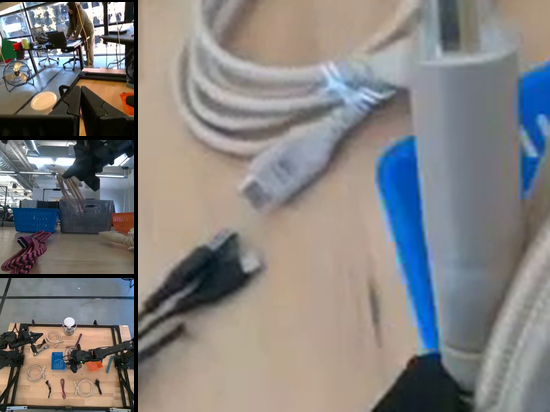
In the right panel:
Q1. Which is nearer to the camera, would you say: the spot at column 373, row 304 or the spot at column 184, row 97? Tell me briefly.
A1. The spot at column 373, row 304, by the look of it.

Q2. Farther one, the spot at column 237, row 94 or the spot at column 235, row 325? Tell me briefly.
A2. Probably the spot at column 237, row 94.

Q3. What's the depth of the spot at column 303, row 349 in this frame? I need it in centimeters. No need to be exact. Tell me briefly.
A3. About 30 centimeters from the camera.

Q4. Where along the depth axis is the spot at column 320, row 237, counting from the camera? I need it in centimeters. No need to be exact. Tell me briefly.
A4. Roughly 33 centimeters.

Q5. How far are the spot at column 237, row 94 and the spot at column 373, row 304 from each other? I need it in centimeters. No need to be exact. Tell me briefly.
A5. 12 centimeters or so.

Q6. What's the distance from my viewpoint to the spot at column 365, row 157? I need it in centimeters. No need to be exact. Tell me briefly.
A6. It's about 34 centimeters away.

